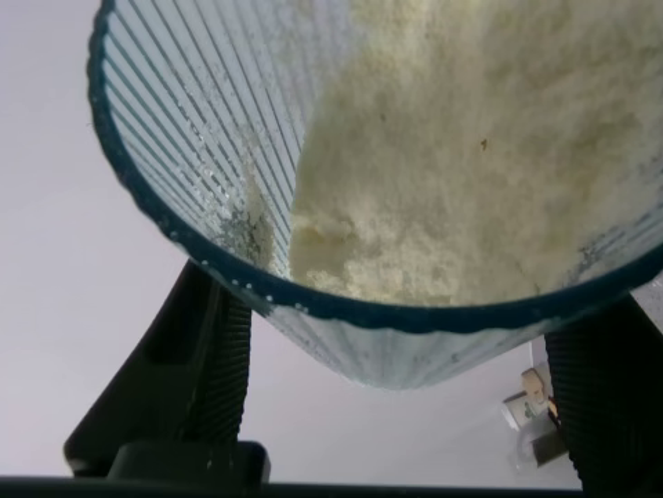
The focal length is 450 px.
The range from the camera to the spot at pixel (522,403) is 48 in.
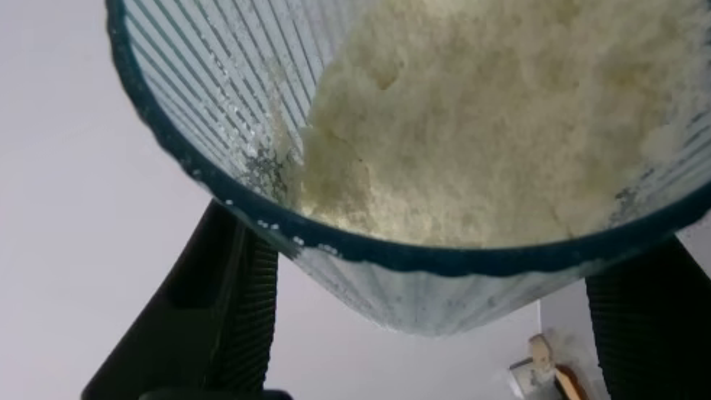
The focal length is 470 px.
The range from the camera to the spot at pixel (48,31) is 19 in.
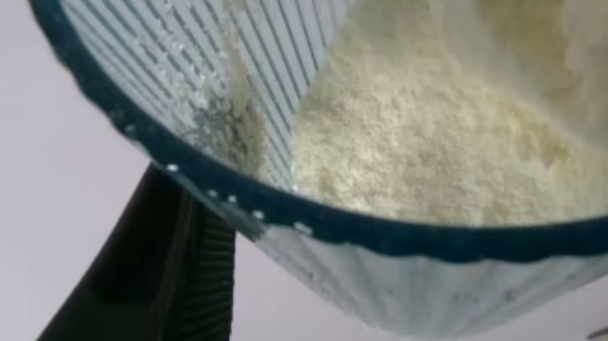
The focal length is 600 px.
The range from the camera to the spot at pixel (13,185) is 26 in.
